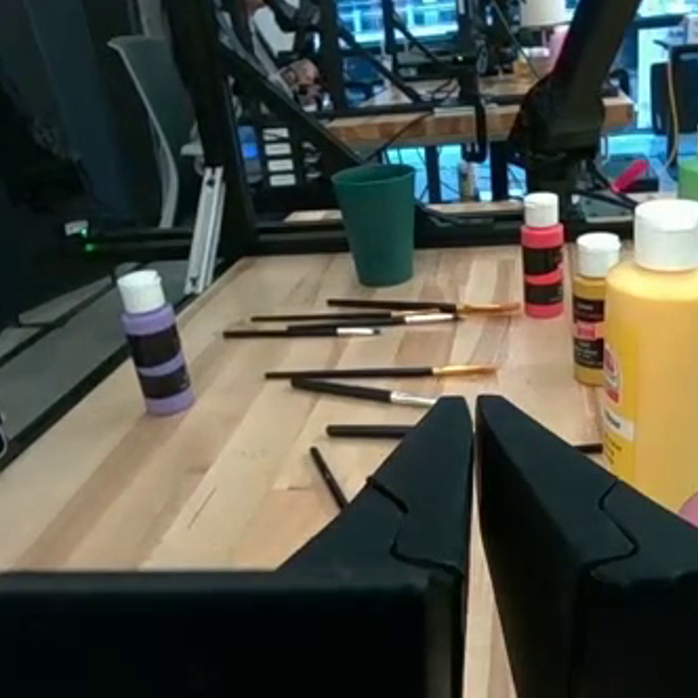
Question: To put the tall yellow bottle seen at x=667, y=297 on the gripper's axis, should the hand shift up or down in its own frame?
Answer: It's down.

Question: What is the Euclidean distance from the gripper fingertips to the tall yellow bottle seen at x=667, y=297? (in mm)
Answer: It's 172 mm.

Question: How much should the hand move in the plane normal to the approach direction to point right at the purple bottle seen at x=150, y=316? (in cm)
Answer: Move the gripper 19.2 cm to the left and 10.4 cm down.

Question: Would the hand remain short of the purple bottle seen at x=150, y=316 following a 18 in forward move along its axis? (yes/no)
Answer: no

